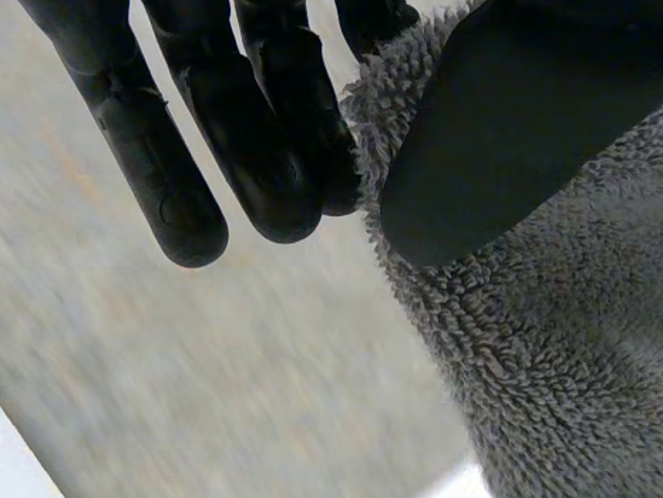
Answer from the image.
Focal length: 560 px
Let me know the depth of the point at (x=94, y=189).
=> The depth is 68.5 centimetres.
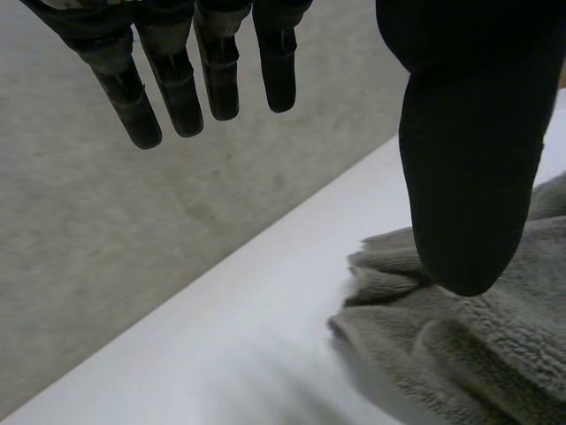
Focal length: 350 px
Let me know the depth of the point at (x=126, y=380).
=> The depth is 45.8 centimetres.
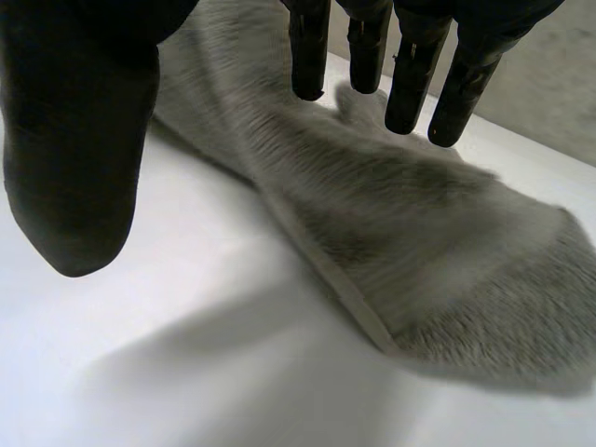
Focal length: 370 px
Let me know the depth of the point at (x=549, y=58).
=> The depth is 58.9 centimetres.
